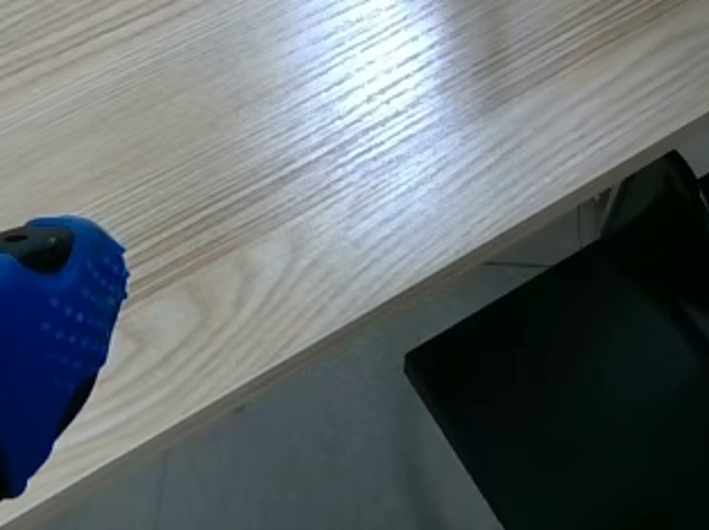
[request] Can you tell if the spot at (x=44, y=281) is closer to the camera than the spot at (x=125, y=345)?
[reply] yes
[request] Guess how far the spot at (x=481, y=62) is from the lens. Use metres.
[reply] roughly 0.289 m
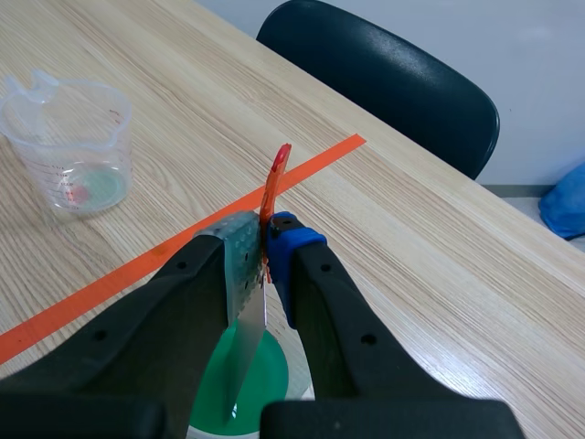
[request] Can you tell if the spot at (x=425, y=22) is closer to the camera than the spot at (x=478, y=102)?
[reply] no
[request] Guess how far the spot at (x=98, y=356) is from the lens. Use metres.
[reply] roughly 0.058 m
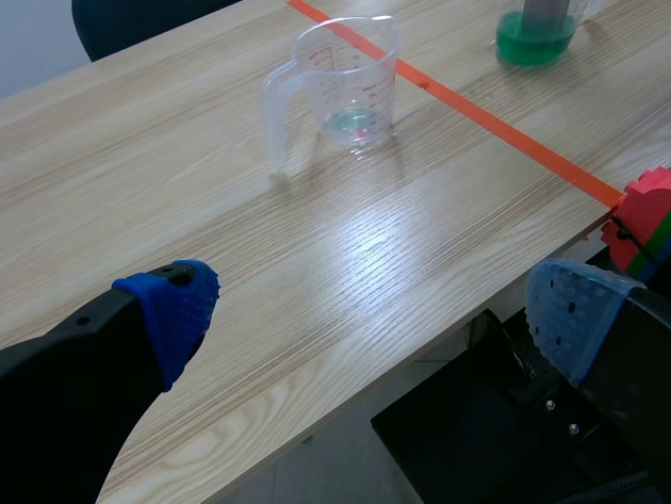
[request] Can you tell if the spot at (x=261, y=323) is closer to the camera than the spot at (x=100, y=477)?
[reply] no
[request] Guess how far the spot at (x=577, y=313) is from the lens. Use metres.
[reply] roughly 0.093 m
